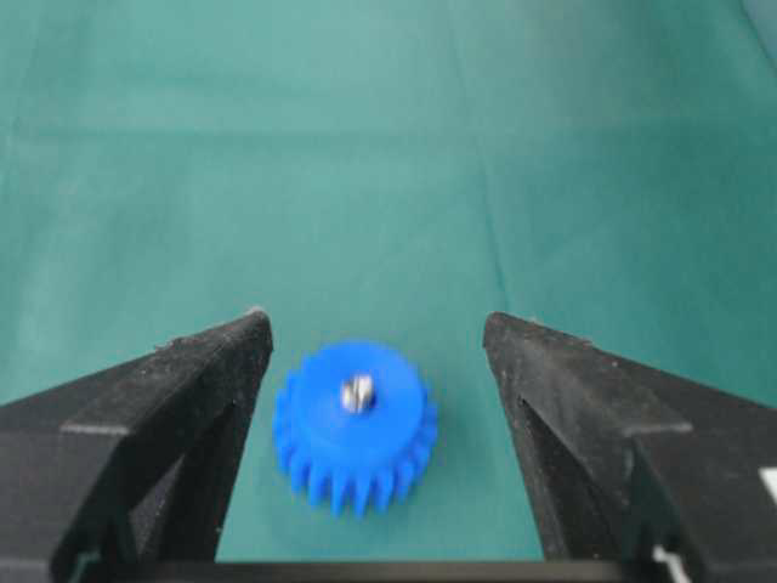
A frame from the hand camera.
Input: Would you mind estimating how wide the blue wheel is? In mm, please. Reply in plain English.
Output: My estimate is 63 millimeters.
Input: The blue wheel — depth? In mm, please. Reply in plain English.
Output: I'd estimate 288 millimeters.
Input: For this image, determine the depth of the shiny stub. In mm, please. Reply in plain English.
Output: Its depth is about 289 millimeters.
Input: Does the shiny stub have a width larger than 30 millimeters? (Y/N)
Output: N
